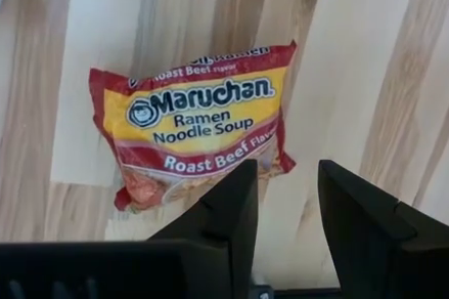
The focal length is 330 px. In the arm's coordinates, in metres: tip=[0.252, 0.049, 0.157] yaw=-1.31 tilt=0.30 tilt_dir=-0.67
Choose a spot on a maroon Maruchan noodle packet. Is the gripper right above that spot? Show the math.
Maroon Maruchan noodle packet: pixel (194, 125)
Where the gripper would land: (231, 117)
Error right in the picture: about -0.025 m
Error up in the picture: about -0.005 m
Picture right, in the arm's axes = (cos(yaw), sin(yaw)) = (cos(-1.31), sin(-1.31)) = (0.258, -0.966)
Picture up, in the arm's axes = (-sin(yaw), cos(yaw)) = (0.966, 0.258)
Move = error right * picture right + error up * picture up = -0.025 * (0.258, -0.966) + (-0.005) * (0.966, 0.258) = (-0.011, 0.023) m
New position = tip + move = (0.252, 0.049) + (-0.011, 0.023) = (0.241, 0.072) m
Distance to move = sqrt((-0.011)^2 + 0.023^2) = 0.025 m
Lined up (within 0.02 m)? 0.025 >= 0.02, so no
